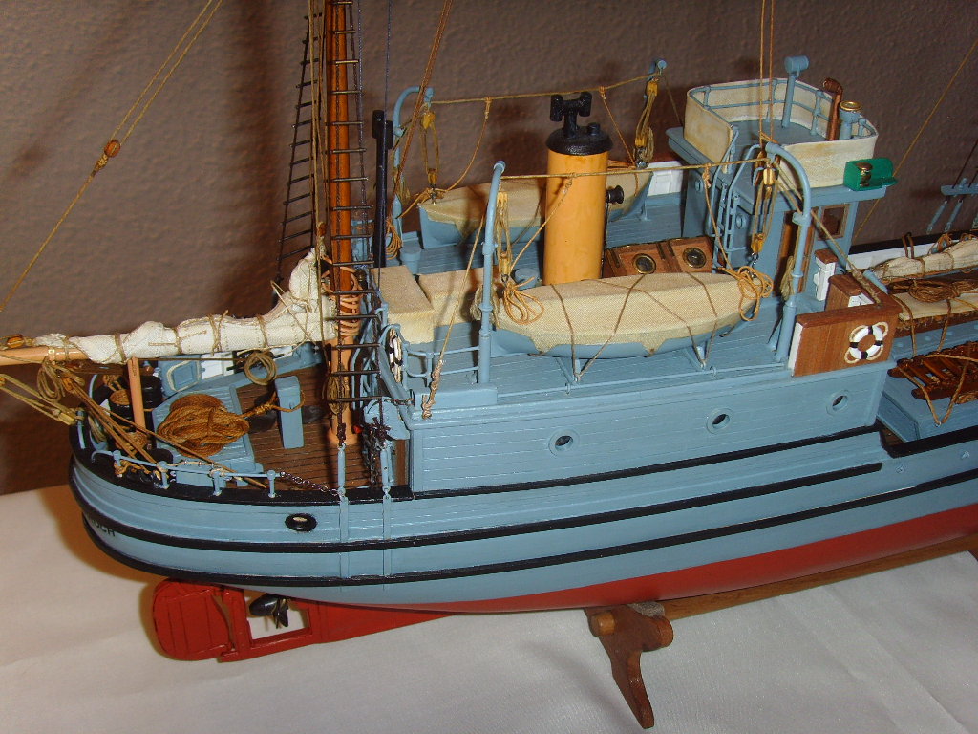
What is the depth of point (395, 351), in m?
0.451
